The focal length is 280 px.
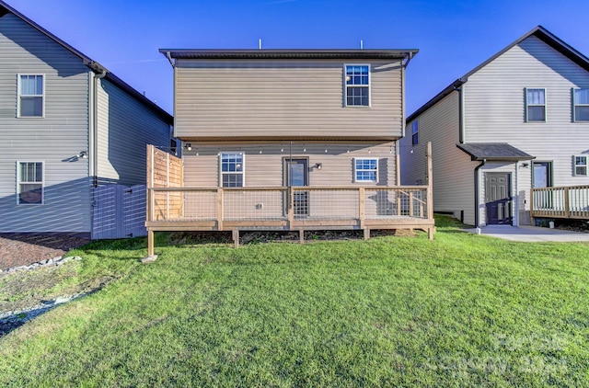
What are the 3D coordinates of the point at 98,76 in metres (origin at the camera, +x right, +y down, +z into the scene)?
(-6.30, -3.76, 9.04)

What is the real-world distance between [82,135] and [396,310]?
10130 mm

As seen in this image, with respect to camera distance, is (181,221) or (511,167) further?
(511,167)

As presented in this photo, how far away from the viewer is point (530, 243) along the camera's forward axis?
729 centimetres

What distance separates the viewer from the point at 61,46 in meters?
8.96

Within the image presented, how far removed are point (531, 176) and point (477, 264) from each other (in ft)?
25.6

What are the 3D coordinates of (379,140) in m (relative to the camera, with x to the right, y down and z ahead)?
(2.86, -1.81, 9.48)

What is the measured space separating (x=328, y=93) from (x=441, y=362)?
26.7 feet

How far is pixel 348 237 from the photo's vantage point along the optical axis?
770cm

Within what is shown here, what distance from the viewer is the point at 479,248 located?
6723 mm

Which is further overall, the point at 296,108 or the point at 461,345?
the point at 296,108

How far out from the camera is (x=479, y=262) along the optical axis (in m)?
5.73

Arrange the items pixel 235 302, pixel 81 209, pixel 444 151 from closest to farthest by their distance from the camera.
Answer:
pixel 235 302, pixel 81 209, pixel 444 151

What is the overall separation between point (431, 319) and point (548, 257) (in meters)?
4.35

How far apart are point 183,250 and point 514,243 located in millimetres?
8527

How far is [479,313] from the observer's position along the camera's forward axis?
12.3 feet

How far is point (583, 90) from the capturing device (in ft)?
36.8

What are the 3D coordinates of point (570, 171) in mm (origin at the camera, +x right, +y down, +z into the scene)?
(10781, -882, 11023)

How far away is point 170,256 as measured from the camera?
6.74 m

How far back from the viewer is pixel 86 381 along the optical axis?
109 inches

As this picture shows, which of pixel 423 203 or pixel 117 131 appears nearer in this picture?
pixel 423 203

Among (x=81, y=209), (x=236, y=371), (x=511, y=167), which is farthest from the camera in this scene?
(x=511, y=167)

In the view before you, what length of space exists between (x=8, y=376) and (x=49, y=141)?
8.45m
